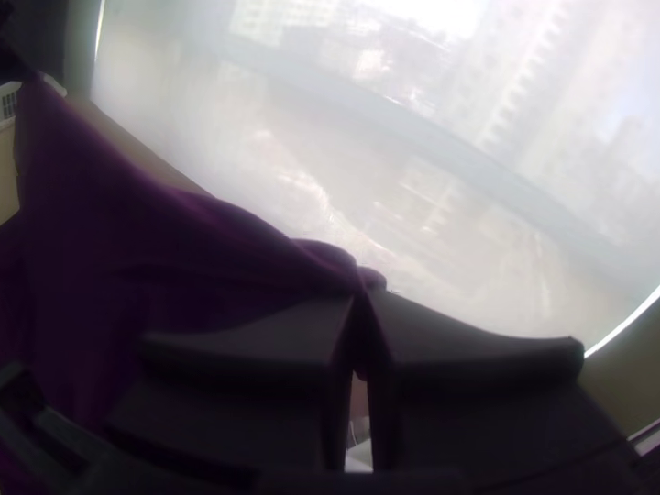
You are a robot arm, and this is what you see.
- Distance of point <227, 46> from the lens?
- About 0.599 m.
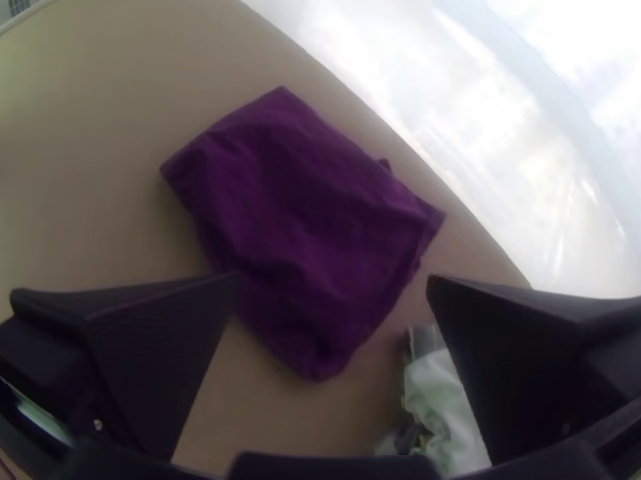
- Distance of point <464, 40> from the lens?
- About 0.447 m.
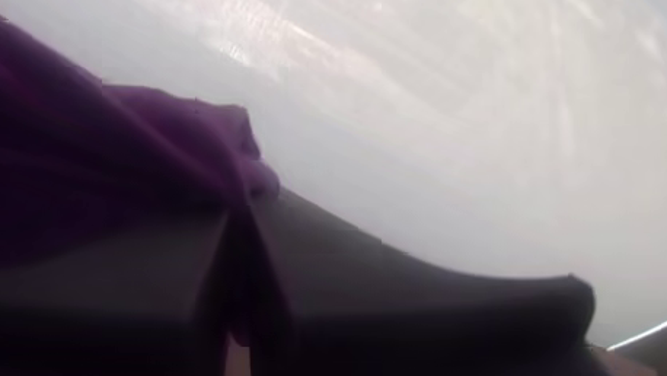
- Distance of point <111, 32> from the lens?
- About 0.504 m.
